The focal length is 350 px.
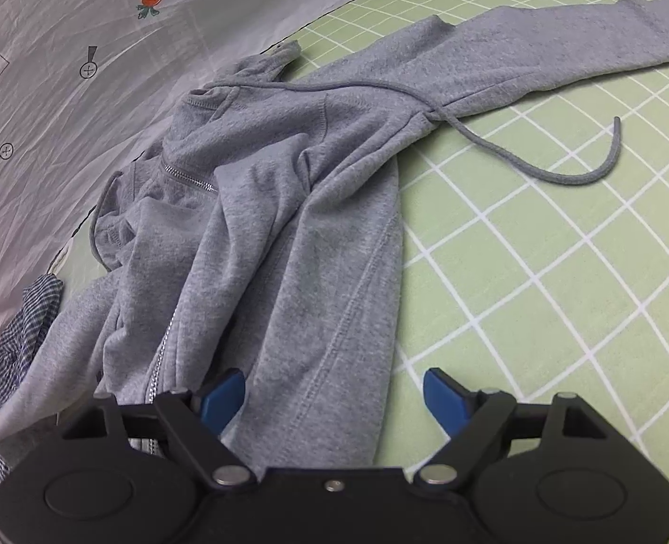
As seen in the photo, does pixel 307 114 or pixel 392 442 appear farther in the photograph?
pixel 307 114

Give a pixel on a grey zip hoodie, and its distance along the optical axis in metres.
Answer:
(283, 223), 0.197 metres

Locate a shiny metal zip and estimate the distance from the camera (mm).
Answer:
(189,178), 276 mm

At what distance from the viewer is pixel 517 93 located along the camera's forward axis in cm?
19.3

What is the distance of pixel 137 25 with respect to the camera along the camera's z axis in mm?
339

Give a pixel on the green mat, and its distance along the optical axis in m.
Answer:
(543, 289), 0.147 m

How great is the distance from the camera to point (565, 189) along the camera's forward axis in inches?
6.38

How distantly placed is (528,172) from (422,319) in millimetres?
105

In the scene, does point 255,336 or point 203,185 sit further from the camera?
point 203,185

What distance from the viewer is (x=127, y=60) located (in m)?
0.369

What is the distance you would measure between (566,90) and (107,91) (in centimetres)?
55.0

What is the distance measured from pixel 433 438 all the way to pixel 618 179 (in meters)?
0.175

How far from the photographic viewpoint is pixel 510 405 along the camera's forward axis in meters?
0.081

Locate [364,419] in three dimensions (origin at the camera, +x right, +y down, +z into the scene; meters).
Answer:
(0.013, 0.062, 0.140)

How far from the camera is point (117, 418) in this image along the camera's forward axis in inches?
2.67

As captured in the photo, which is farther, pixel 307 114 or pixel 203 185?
pixel 203 185

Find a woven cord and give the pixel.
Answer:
(567,177)

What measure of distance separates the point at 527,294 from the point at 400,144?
0.116 metres

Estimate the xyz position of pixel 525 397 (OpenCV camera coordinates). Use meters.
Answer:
(0.083, 0.054, 0.130)

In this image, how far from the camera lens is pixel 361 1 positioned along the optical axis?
38.2 cm

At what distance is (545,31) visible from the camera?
0.703 ft
